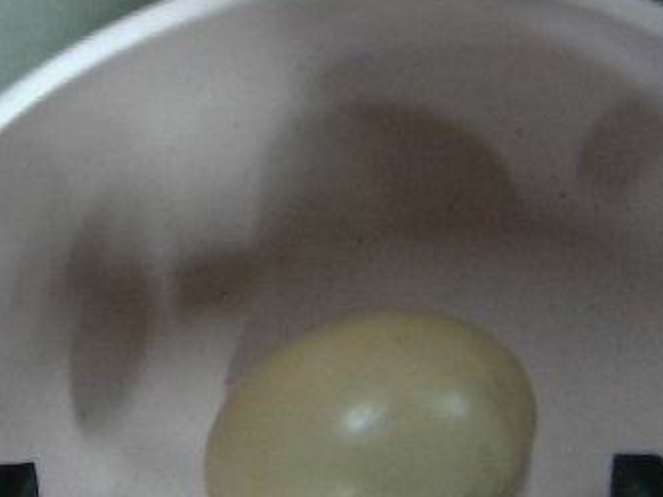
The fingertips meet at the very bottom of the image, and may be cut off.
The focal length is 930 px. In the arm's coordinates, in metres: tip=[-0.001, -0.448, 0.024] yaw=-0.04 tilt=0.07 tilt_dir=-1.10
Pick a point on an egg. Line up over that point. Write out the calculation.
Egg: pixel (371, 447)
Spot straight below the gripper: (317, 485)
Gap right in the picture ≈ 0.008 m
Gap up in the picture ≈ 0.011 m
Picture right, in the arm's axes = (cos(yaw), sin(yaw)) = (cos(-0.04), sin(-0.04)) = (0.999, -0.040)
Picture up, in the arm's axes = (-sin(yaw), cos(yaw)) = (0.040, 0.999)
Move = gap right · picture right + gap up · picture up = 0.008 · (0.999, -0.040) + 0.011 · (0.040, 0.999) = (0.008, 0.011) m
New position = tip + move = (-0.001, -0.448) + (0.008, 0.011) = (0.007, -0.437) m
Length of the move = √(0.008² + 0.011²) = 0.014 m
Already lined up (within 0.02 m)? 0.014 < 0.02, so yes
